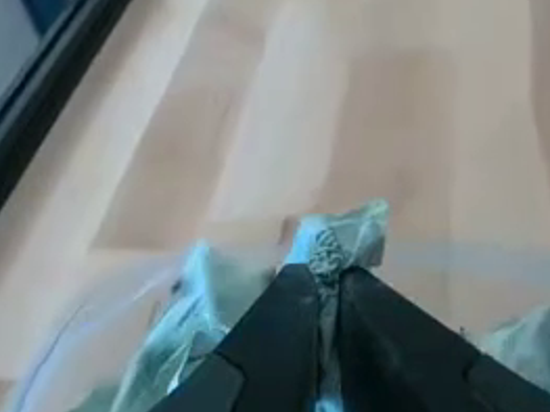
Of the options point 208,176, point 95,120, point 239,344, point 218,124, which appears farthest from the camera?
point 95,120

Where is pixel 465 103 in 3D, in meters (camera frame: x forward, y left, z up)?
(0.257, -0.072, 0.039)

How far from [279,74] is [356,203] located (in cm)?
9.1

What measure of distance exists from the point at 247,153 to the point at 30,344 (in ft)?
0.350

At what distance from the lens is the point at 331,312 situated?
0.311ft

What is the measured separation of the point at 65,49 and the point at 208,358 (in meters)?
0.296

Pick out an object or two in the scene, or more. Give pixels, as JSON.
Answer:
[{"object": "packet", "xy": [341, 241]}]

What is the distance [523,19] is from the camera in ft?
0.931

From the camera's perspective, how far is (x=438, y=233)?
219mm

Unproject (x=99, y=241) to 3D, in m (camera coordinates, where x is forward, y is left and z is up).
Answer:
(0.256, 0.067, -0.013)

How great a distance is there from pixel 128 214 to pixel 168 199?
0.017 metres

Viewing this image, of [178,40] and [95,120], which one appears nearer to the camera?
[95,120]

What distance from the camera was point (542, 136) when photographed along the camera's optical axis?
0.236 meters

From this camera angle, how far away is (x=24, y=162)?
0.300m

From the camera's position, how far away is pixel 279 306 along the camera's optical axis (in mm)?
89

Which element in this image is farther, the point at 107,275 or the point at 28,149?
the point at 28,149

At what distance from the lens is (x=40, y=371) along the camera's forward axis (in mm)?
222

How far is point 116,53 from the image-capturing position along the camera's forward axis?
0.351 m
